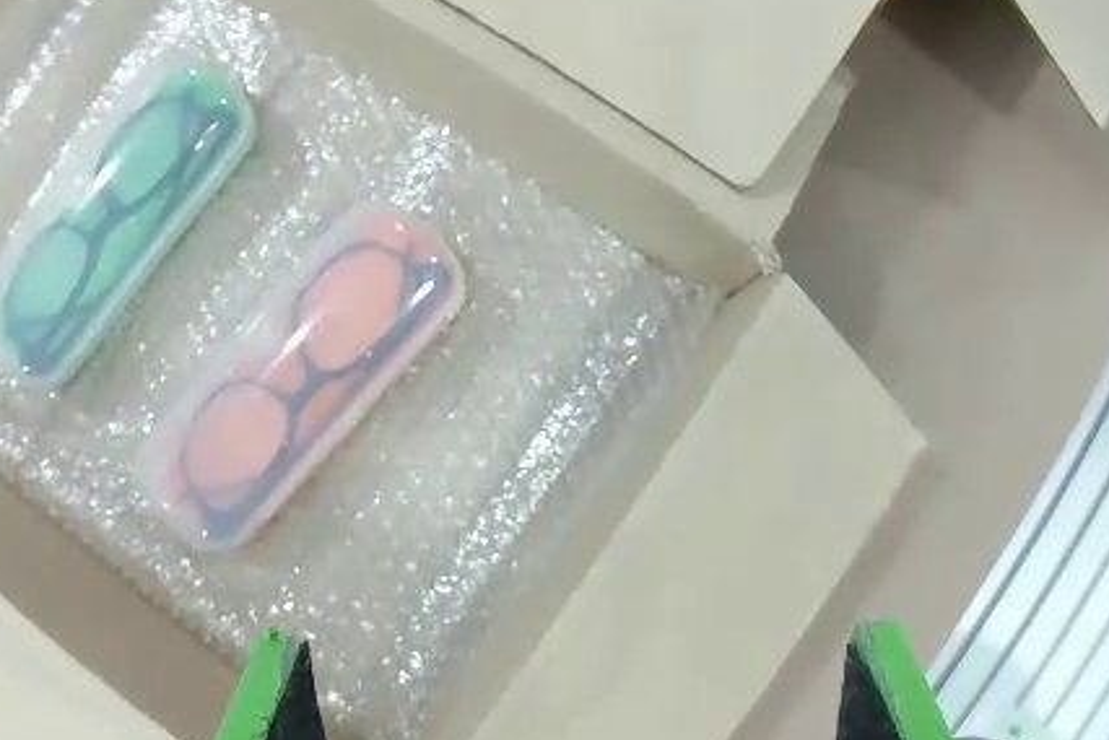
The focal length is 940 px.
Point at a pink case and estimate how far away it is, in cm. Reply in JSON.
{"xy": [375, 289], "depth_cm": 40.4}
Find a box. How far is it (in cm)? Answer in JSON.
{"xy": [606, 689], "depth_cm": 29.9}
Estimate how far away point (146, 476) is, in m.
0.400
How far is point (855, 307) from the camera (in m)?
0.407
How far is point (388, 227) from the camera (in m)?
0.404
